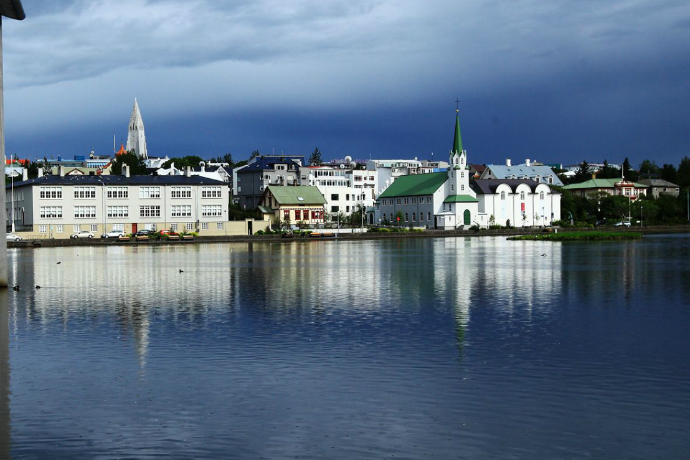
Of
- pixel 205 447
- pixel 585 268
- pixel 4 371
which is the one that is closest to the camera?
pixel 205 447

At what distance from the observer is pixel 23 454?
45.7 feet

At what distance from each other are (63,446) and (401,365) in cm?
974

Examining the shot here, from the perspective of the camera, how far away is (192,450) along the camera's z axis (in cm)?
1432

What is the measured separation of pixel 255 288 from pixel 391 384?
95.0ft

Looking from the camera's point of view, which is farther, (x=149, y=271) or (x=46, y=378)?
(x=149, y=271)

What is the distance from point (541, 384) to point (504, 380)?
78cm

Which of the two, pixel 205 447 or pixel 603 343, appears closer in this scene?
pixel 205 447

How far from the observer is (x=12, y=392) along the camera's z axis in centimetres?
1905

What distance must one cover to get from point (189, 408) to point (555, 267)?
4995 centimetres

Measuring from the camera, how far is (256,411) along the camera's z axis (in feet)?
56.5

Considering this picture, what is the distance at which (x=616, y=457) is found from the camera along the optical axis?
1436cm

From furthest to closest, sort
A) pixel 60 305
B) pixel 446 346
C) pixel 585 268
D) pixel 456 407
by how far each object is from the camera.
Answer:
pixel 585 268 > pixel 60 305 > pixel 446 346 > pixel 456 407

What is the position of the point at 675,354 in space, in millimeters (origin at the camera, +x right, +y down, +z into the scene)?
(7465, 2834, 24914)

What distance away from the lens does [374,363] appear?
75.9 ft

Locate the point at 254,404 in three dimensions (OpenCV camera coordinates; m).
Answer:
(-1.54, 2.97, 17.86)

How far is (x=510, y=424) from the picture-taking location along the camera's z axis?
53.8 ft

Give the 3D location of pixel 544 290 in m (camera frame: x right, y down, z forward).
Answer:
(8.27, 2.55, 45.29)

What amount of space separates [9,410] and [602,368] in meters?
12.2

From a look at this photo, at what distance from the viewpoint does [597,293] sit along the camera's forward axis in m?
43.8

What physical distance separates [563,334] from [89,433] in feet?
54.3

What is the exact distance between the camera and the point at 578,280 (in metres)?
52.3

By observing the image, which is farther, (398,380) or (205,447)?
(398,380)
